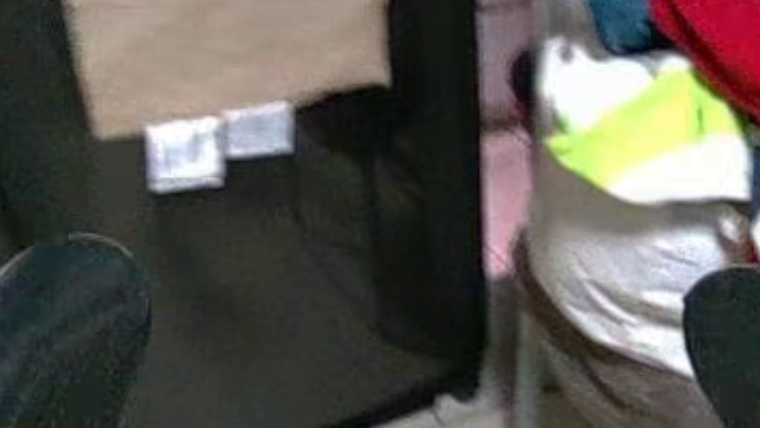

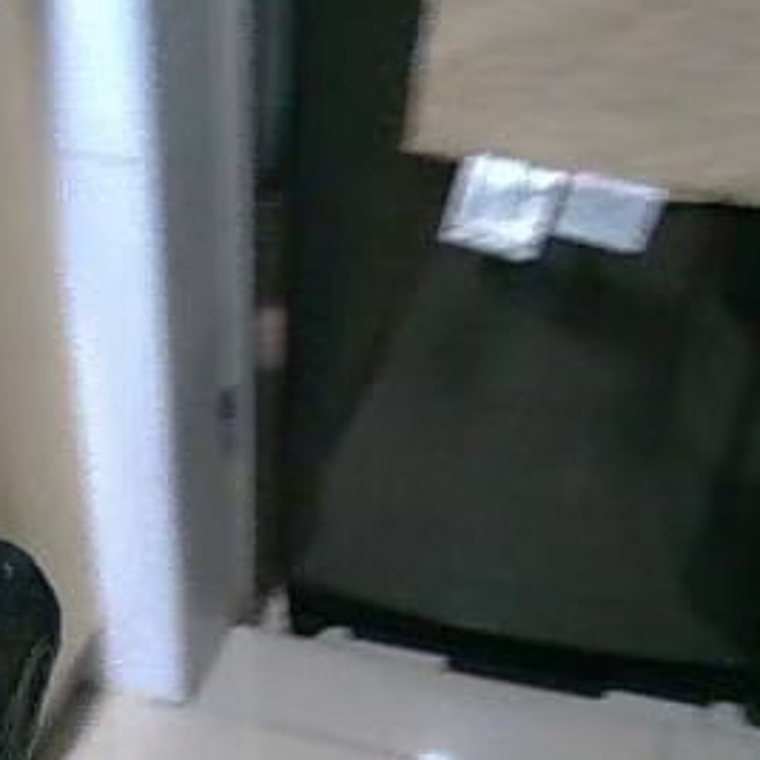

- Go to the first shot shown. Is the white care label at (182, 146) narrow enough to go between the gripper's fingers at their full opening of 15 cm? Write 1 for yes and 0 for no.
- 1
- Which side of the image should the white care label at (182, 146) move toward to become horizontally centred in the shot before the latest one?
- Right
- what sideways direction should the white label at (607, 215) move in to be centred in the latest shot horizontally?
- Left
